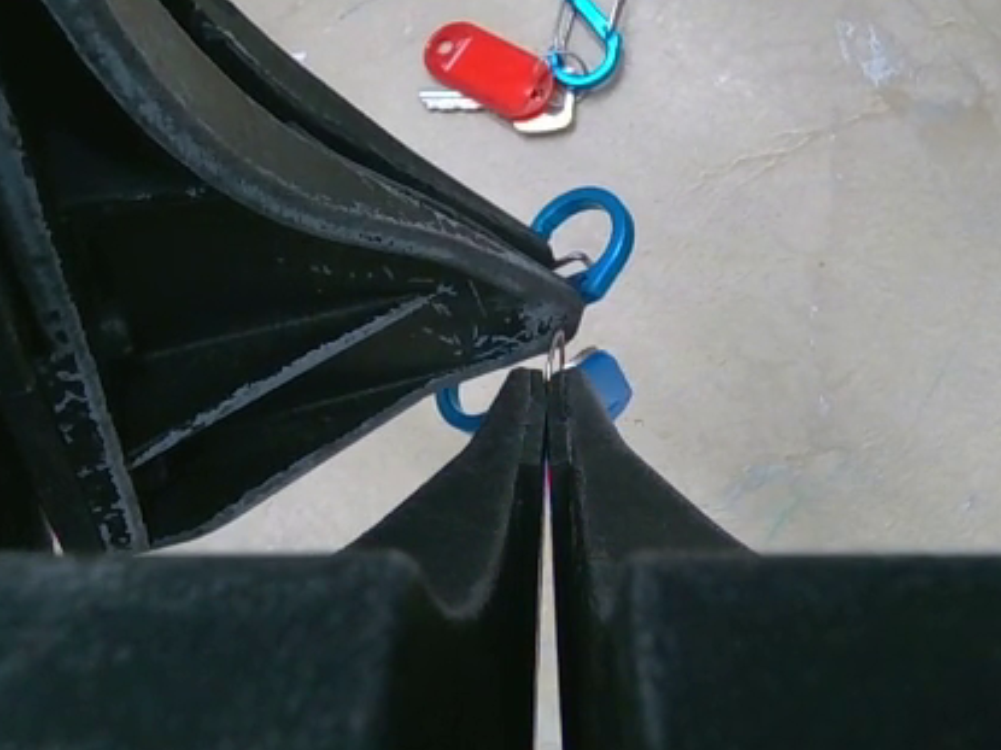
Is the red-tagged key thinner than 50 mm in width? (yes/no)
yes

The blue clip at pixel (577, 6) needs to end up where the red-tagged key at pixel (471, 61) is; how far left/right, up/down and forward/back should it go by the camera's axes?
35 mm left; 17 mm down; 4 mm forward

